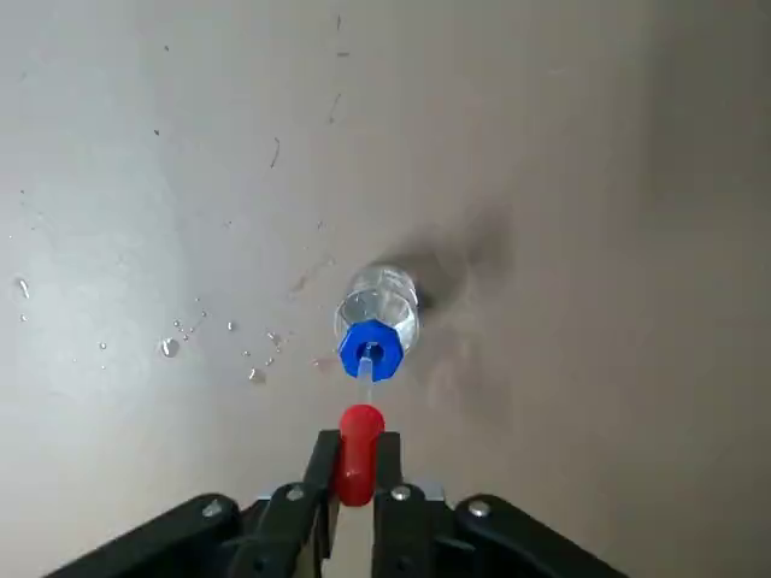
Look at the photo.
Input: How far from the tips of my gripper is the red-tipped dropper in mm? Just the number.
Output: 16
